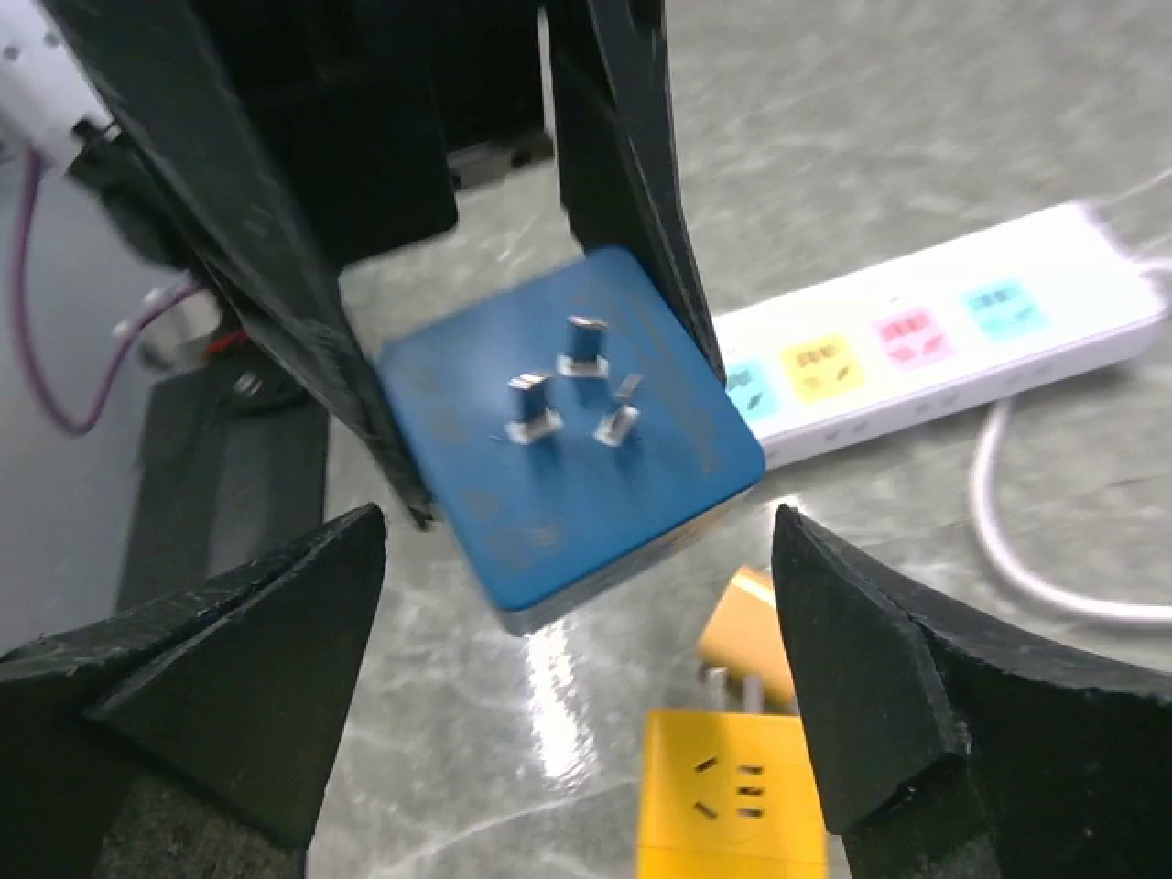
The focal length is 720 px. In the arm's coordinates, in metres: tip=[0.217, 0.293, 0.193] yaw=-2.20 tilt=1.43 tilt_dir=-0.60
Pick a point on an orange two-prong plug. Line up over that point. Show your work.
Orange two-prong plug: at (729, 810)
Going straight down, the gripper lands at: (574, 525)
Gap right in the picture ≈ 0.017 m
Gap up in the picture ≈ -0.044 m
Picture right, in the arm's axes = (cos(yaw), sin(yaw)) = (cos(-2.20), sin(-2.20)) = (-0.589, -0.808)
Picture up, in the arm's axes = (-sin(yaw), cos(yaw)) = (0.808, -0.589)
Move = gap right * picture right + gap up * picture up = 0.017 * (-0.589, -0.808) + (-0.044) * (0.808, -0.589) = (-0.046, 0.012) m
Goal = tip + move = (0.217, 0.293) + (-0.046, 0.012) = (0.171, 0.305) m
Length of the move = sqrt((-0.046)^2 + 0.012^2) = 0.048 m
Lined up already (within 0.02 m)? 0.048 >= 0.02, so no
